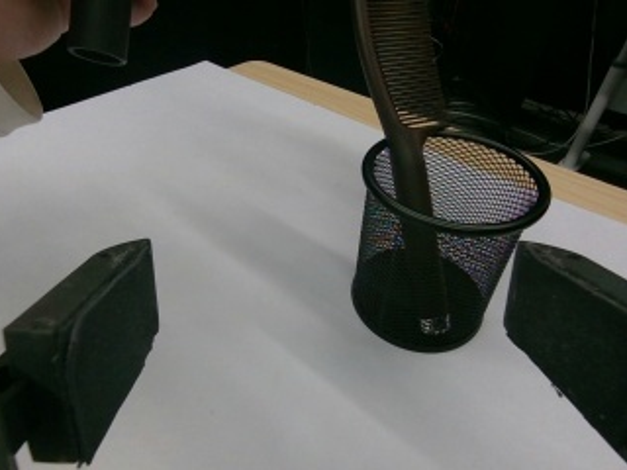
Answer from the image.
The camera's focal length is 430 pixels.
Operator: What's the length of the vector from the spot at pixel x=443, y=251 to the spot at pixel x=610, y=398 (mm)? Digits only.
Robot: 129
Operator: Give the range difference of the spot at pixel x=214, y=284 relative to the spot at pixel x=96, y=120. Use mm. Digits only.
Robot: -166
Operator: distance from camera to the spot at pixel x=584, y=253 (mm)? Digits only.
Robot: 317
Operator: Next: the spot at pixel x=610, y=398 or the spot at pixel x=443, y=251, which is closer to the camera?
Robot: spot at pixel x=610, y=398
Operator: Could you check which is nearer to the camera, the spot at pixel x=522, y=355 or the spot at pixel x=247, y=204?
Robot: spot at pixel x=522, y=355
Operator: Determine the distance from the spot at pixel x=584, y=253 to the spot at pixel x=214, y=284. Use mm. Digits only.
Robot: 266
